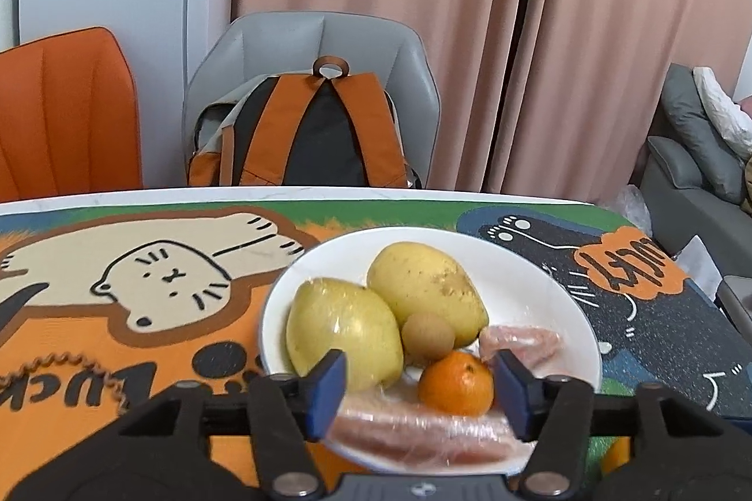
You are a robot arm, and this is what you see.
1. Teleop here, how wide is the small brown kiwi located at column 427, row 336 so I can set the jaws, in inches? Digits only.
1.1
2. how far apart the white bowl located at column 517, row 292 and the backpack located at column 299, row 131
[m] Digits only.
0.475
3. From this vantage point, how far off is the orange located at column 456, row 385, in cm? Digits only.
21.5
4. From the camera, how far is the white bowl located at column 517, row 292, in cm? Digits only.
30.9
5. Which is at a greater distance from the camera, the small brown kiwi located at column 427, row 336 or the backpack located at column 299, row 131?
backpack
